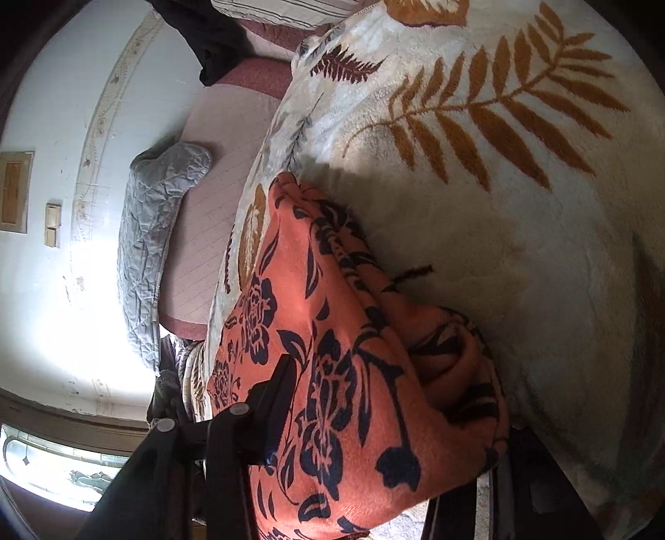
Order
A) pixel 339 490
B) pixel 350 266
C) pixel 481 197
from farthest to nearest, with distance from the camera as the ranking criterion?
pixel 350 266, pixel 481 197, pixel 339 490

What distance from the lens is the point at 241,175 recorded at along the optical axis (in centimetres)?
50.1

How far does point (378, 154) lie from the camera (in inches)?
5.42

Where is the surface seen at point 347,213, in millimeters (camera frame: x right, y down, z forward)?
(6, -51, 158)

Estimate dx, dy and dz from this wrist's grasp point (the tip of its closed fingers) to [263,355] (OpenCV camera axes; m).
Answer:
(-0.055, 0.009, 0.046)

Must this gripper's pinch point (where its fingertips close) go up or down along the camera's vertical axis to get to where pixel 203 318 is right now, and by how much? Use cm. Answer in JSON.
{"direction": "down", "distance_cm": 3.5}

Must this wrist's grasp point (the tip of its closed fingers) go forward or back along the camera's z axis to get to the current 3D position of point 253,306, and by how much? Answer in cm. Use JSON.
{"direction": "forward", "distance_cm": 7.0}

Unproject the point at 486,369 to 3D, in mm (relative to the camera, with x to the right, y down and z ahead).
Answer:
(46, 24, 67)

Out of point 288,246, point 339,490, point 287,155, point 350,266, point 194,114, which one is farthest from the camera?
point 194,114

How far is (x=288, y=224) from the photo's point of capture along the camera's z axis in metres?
0.148

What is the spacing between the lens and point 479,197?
83mm

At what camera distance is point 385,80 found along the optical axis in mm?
147

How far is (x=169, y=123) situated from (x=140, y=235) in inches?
17.40

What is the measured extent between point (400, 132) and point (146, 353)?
0.790 m

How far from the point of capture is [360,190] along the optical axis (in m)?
0.149

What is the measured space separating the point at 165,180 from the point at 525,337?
1.978 ft

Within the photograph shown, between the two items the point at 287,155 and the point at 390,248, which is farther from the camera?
the point at 287,155

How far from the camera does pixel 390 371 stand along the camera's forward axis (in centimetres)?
6.9

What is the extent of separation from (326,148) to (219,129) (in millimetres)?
418

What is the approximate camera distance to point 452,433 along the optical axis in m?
0.052

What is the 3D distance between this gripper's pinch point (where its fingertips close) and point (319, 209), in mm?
89

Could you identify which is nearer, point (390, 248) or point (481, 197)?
point (481, 197)

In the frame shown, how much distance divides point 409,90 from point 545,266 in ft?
0.459

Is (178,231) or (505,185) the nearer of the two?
(505,185)

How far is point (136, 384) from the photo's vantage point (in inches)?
38.19

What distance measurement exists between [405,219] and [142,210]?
1.855ft

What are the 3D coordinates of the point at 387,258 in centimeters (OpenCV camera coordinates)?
(2.5, -1.7, 12.5)
